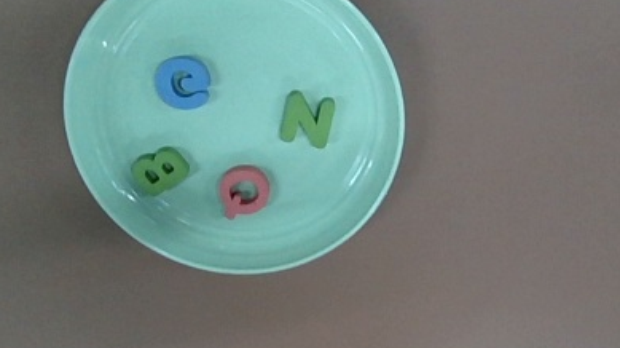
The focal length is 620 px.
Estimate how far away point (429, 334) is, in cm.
48.3
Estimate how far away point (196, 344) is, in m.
0.466
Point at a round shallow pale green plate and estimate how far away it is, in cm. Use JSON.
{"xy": [274, 34], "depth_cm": 36.3}
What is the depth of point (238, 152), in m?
0.395
